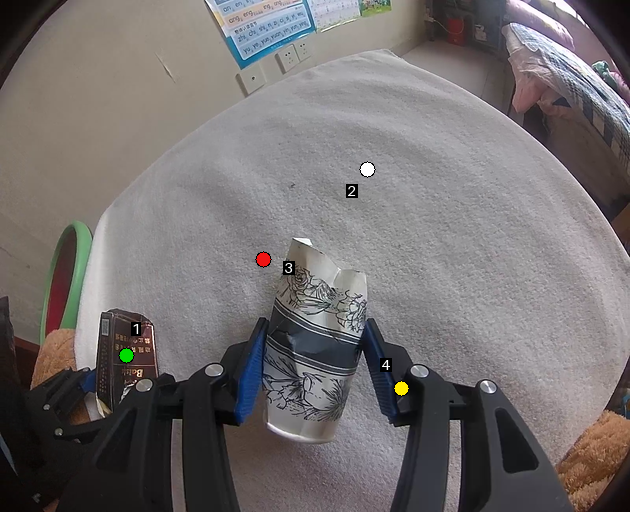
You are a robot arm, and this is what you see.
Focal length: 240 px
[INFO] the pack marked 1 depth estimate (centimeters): 13.4
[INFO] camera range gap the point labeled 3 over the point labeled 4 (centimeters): 10.2
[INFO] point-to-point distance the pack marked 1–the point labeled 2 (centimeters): 24.4
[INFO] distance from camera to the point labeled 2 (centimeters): 18.5
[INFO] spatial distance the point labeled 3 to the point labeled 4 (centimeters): 13.1
